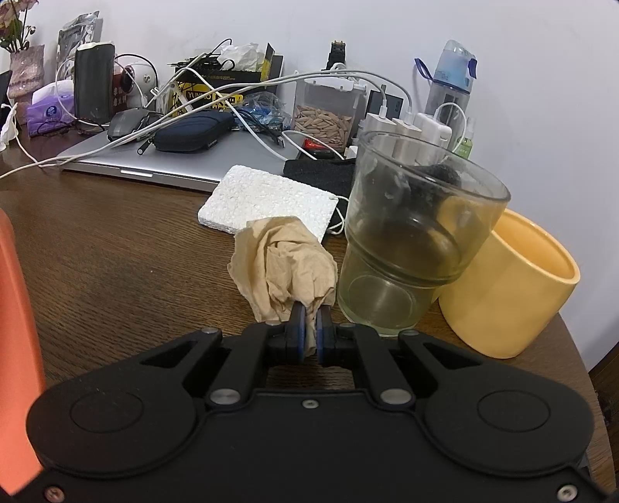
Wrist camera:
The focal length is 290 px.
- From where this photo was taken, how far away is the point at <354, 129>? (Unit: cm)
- 44.7 centimeters
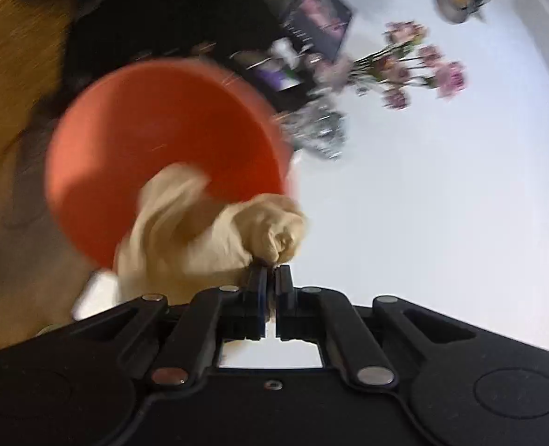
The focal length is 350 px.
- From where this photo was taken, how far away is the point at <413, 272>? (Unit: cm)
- 83.3 centimeters
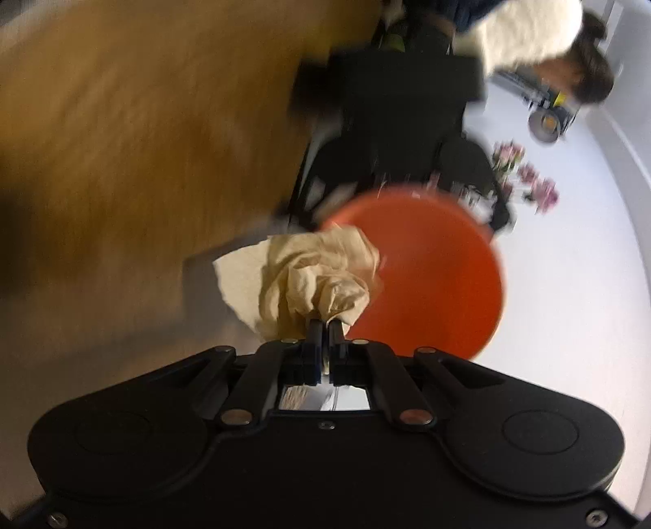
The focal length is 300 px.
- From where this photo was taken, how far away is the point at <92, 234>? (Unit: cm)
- 6.3 centimeters
